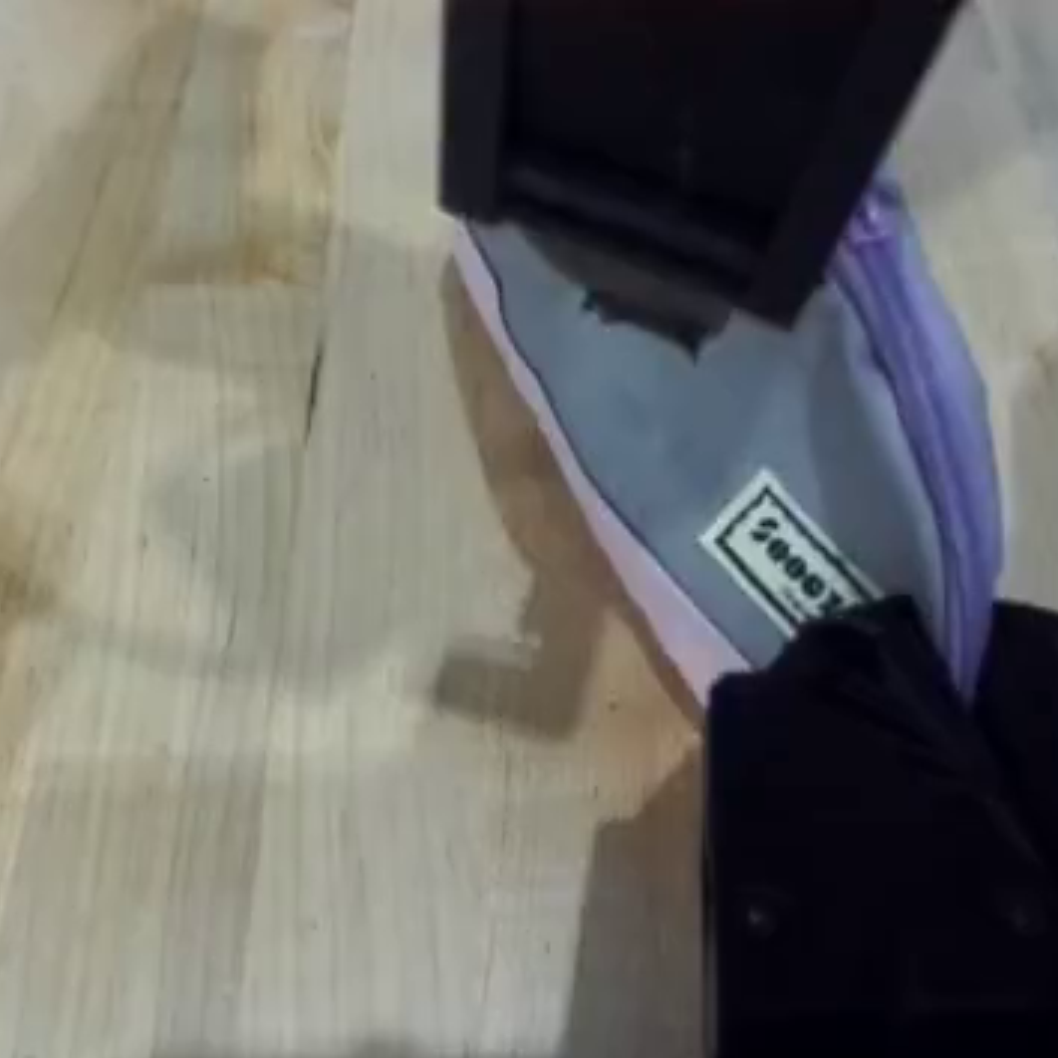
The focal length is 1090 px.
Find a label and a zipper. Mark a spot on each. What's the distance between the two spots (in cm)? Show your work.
Label: pixel (763, 539), depth ≈ 21.2 cm
Zipper: pixel (916, 336), depth ≈ 17.6 cm
Difference across the image ≈ 3.9 cm
Depth difference = 21.2 - 17.6 = 3.6 cm
Straight-line distance = sqrt(difference across the image^2 + depth difference^2) = sqrt(3.9^2 + 3.6^2) = 5.3 cm
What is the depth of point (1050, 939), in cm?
10.4
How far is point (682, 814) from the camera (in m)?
0.245
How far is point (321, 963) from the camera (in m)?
0.218
